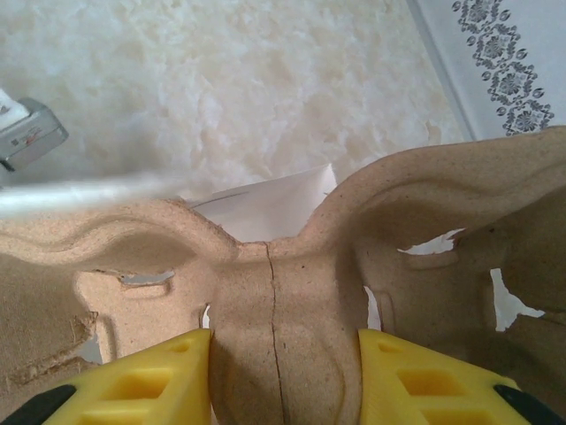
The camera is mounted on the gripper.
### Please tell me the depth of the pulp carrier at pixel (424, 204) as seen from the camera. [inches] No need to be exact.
3

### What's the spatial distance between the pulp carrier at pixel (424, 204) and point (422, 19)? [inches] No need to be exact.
24

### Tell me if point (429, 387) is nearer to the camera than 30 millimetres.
No.

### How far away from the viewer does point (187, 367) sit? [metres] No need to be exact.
0.07

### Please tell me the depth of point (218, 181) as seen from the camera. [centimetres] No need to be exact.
41

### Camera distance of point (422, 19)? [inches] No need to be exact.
22

